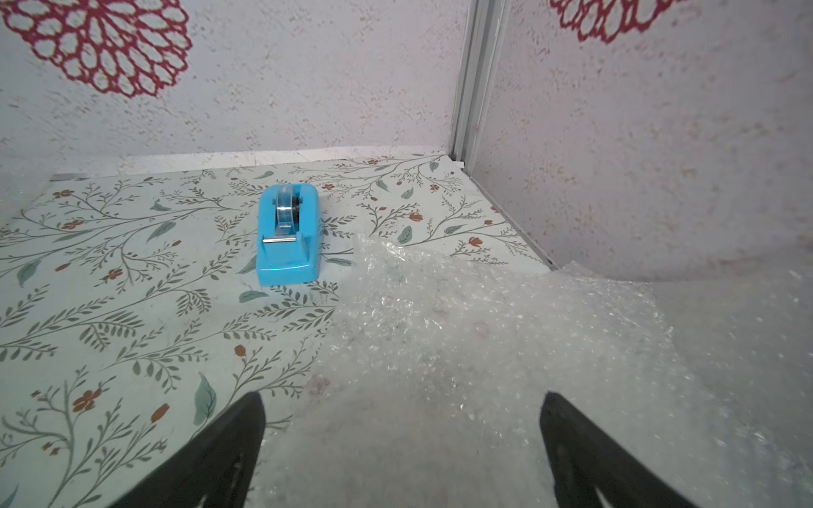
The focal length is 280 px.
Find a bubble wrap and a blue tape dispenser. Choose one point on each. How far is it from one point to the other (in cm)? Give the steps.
Bubble wrap: pixel (453, 339), depth ≈ 22.0 cm
Blue tape dispenser: pixel (289, 242), depth ≈ 23.1 cm
Difference in the image plane ≈ 14.9 cm
Depth difference = 23.1 - 22.0 = 1.1 cm
Distance = sqrt(difference in the image plane^2 + depth difference^2) = sqrt(14.9^2 + 1.1^2) = 14.9 cm
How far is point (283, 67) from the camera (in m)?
0.385
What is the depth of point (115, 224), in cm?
29.6
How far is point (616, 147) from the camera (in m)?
0.269
